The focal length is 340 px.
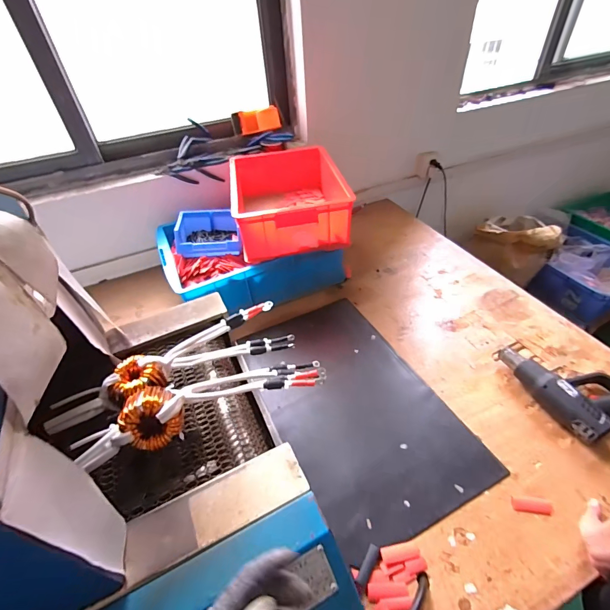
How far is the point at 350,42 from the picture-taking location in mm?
1142

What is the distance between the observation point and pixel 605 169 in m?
2.16

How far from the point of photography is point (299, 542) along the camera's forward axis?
1.277 feet

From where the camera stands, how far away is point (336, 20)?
3.521ft

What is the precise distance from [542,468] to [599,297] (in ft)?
4.32

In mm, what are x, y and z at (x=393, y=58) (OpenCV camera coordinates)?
(324, -901, 1251)

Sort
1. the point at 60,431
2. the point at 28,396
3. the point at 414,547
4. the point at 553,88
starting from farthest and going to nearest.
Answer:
1. the point at 553,88
2. the point at 414,547
3. the point at 60,431
4. the point at 28,396

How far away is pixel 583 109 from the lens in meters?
2.04

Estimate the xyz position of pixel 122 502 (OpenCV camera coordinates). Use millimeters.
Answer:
(-250, 271, 469)

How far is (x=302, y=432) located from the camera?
735 mm

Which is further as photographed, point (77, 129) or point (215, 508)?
point (77, 129)

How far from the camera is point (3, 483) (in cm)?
25.0

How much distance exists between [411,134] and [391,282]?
74.2 cm

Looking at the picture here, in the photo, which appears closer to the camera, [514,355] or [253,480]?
[253,480]

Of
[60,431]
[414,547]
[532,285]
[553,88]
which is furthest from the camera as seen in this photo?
[532,285]

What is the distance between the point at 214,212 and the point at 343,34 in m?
0.72

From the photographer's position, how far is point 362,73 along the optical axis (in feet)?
4.03

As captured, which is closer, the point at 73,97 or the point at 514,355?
the point at 514,355

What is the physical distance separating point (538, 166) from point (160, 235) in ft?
8.21

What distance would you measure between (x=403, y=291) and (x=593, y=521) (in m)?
0.66

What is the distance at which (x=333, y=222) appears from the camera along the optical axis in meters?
0.88

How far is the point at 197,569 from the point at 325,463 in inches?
13.62

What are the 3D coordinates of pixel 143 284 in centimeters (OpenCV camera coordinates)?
(-58.5, -7.4, 124.1)
